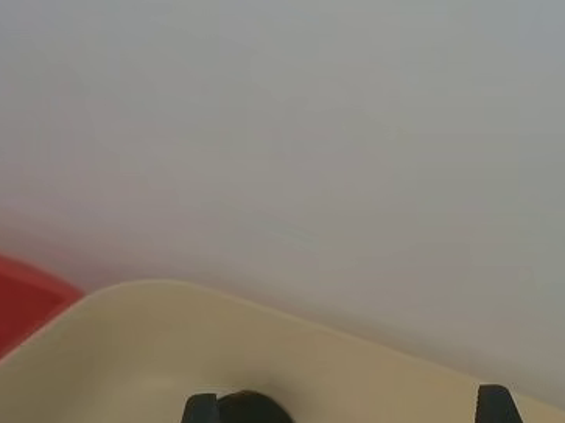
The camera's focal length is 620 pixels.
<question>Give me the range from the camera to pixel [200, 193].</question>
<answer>Roughly 38.4 cm.</answer>
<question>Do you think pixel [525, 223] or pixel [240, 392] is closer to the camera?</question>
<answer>Pixel [525, 223], it seems.</answer>
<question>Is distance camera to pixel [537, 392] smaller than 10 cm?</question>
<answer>No</answer>
